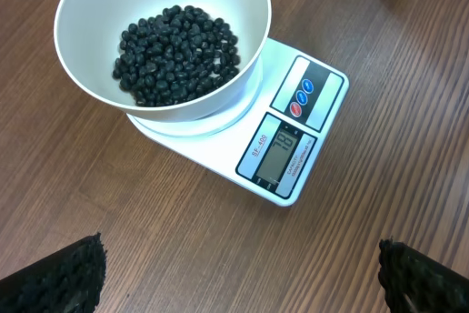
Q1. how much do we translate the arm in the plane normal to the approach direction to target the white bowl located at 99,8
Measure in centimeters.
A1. left by 13.2, up by 7.1

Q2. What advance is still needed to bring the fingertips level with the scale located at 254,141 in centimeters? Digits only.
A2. 18.3

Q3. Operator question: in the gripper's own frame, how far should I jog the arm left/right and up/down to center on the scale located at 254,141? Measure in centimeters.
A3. right by 0.6, down by 4.3

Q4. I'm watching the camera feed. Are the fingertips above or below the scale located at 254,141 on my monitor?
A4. below

